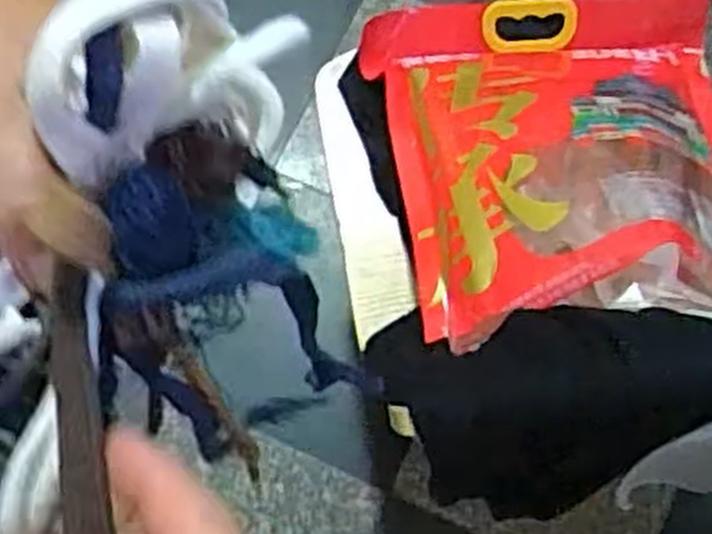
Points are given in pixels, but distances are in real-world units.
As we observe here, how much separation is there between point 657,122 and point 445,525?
1.958 feet

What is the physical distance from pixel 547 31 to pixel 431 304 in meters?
0.32

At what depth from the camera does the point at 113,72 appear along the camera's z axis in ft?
0.72

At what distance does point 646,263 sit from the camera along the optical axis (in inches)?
26.00

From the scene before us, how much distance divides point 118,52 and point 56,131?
0.02 m

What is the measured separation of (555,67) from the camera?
785mm

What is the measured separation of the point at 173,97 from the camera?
243 millimetres

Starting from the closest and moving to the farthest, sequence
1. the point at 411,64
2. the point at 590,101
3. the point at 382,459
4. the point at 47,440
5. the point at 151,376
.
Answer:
the point at 47,440
the point at 151,376
the point at 590,101
the point at 411,64
the point at 382,459

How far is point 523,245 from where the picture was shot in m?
0.63

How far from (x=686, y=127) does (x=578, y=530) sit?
0.56 meters

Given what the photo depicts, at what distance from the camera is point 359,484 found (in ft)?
3.70

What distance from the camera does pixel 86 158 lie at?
0.749 feet

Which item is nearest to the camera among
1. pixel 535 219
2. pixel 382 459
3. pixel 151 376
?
pixel 151 376

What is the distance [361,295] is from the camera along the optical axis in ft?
2.65

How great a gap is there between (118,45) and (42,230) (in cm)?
5.2

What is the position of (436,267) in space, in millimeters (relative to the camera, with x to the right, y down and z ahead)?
(56, 0, 673)

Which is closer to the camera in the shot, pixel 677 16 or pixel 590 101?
pixel 590 101

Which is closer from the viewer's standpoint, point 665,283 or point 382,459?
point 665,283

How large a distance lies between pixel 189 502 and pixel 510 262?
17.28 inches

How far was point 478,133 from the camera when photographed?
2.322 feet

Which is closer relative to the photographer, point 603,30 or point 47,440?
point 47,440

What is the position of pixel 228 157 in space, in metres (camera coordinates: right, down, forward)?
(-0.032, -0.027, 0.241)

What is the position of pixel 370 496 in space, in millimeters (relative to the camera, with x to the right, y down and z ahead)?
(17, 268, 1129)
